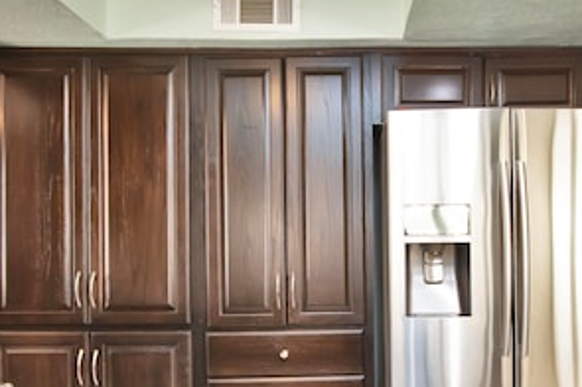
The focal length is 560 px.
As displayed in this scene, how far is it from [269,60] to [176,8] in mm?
444

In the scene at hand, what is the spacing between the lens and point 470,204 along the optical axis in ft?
6.82

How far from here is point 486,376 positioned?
6.56 ft

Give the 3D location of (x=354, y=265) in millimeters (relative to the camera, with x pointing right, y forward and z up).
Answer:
(292, 2493, -330)

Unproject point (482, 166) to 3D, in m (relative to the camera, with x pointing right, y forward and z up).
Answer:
(0.73, 2.08, 0.10)

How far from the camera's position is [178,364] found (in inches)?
99.7

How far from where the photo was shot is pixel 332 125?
258 centimetres

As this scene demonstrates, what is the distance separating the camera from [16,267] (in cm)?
265

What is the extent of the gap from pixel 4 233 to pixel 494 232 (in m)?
2.13

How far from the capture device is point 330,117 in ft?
8.48

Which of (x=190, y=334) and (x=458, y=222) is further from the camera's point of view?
(x=190, y=334)

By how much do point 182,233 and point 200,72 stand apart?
0.74m

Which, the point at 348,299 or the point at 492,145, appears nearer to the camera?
the point at 492,145

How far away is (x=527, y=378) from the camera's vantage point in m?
1.98

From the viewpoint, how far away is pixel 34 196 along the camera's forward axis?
8.76ft

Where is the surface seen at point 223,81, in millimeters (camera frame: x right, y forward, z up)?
(-290, 2657, 496)

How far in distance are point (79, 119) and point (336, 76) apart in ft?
3.84

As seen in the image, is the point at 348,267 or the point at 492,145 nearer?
the point at 492,145

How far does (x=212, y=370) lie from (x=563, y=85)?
2067 mm

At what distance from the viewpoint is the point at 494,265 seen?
204cm

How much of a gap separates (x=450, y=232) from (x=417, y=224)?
13cm
